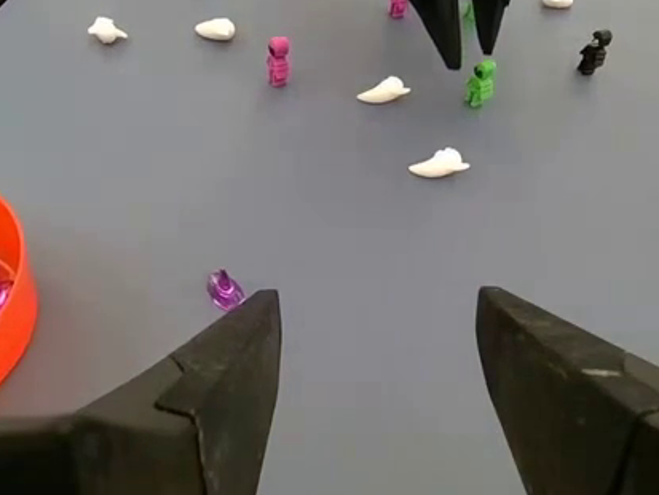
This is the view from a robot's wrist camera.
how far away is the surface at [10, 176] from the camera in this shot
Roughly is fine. 292 mm
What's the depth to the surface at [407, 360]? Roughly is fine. 250 mm
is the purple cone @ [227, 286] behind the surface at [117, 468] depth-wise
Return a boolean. true
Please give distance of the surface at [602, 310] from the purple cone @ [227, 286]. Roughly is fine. 196 mm
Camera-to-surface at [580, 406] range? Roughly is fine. 72 mm
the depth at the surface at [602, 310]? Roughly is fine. 275 mm
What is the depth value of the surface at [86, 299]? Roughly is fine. 253 mm
